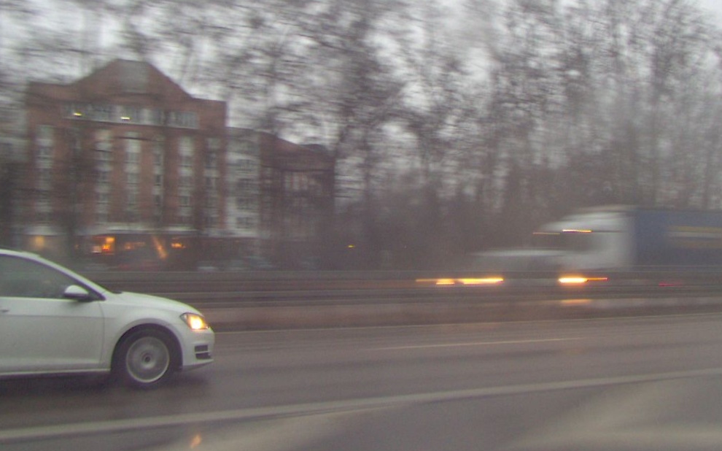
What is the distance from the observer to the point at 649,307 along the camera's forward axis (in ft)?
68.1

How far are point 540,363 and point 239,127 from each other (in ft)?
87.3

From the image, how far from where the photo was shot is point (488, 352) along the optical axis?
10897 mm

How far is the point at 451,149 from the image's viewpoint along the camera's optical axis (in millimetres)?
37847

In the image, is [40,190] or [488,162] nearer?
[40,190]

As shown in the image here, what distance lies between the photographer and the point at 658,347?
11432mm

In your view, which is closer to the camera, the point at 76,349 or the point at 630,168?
the point at 76,349

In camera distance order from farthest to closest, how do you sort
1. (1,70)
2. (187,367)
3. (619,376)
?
(1,70)
(187,367)
(619,376)

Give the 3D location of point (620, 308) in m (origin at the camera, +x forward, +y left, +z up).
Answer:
(19.41, -6.95, -2.12)

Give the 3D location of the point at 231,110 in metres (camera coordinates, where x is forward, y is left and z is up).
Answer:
(34.08, 6.19, 5.27)

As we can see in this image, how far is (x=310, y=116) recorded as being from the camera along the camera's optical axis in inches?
1470

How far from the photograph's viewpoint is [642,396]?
291 inches

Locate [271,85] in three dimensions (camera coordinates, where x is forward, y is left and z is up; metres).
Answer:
(41.36, 5.16, 7.75)

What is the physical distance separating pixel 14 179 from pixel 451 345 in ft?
97.4

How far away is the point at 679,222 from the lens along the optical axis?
35224 millimetres

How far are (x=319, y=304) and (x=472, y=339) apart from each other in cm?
447

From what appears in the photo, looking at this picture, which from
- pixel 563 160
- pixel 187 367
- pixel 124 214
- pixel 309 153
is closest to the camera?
pixel 187 367

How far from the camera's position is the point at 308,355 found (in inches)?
407

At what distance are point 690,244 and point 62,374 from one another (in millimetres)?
34036

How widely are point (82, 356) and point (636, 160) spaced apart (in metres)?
52.7

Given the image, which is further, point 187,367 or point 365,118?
point 365,118

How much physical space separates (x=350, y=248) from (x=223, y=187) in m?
14.4

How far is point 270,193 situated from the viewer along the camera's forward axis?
35.2m
